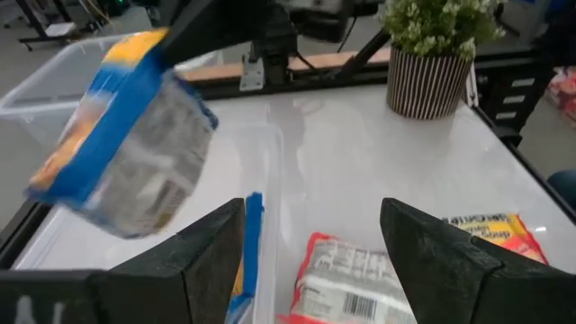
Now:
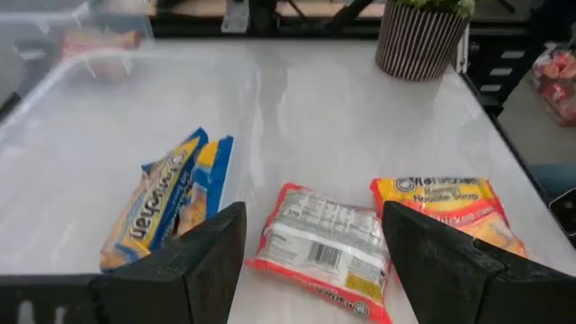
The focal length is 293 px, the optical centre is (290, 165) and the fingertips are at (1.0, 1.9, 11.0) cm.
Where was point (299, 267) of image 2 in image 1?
[335, 321]
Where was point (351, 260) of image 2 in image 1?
[387, 310]
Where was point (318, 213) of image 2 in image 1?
[348, 263]
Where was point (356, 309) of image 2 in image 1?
out of view
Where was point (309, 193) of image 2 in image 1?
[338, 242]
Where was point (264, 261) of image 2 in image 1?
[299, 316]
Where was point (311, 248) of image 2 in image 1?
[346, 300]
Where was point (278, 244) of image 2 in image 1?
[312, 297]
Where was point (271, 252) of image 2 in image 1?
[305, 306]
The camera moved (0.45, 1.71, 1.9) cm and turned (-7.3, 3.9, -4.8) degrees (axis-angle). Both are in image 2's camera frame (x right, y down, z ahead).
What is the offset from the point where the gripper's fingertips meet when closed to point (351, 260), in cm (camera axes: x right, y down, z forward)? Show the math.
Match in image 1: (387, 310)
Lens distortion: small, but there's too little parallax to triangulate reliably
Depth ≈ 27.2 cm
Right of the camera = (x - centre x) · depth / focal length = (351 - 290) · 27.2 / 293 = 5.7 cm
Down from the camera = (y - centre y) · depth / focal length = (260 - 165) · 27.2 / 293 = 8.8 cm
From the fingertips = (right, down, depth) - fingertips = (5.7, 8.8, 27.2) - (1.0, 1.9, 11.0) = (4.7, 6.9, 16.2) cm
Between the fingers? no
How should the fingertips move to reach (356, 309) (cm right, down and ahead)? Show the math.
Match in image 1: out of view, so can't triangulate
Depth ≈ 26.2 cm
Right of the camera ≈ 6.0 cm
Down from the camera ≈ 13.1 cm
From the fingertips = (right, down, depth) - fingertips = (6.0, 13.1, 26.2) - (1.0, 1.9, 11.0) = (5.0, 11.2, 15.2) cm
Between the fingers? no
